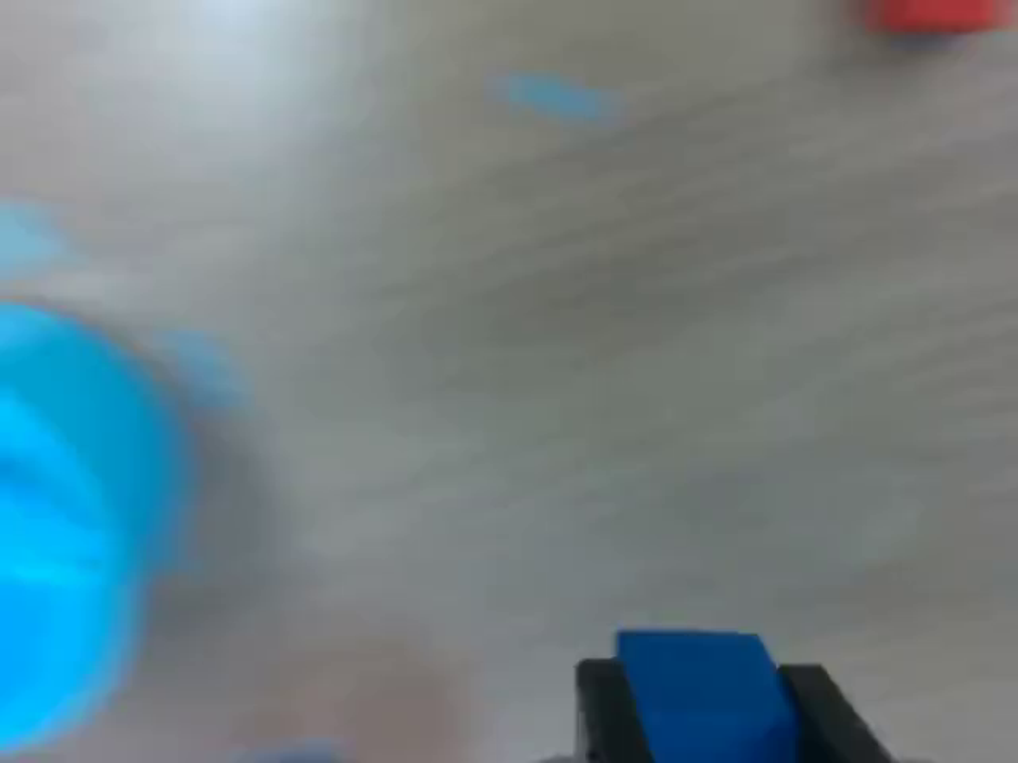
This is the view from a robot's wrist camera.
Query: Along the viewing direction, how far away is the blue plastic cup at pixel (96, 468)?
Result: roughly 8.1 inches
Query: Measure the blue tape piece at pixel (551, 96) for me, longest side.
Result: roughly 1.3 inches
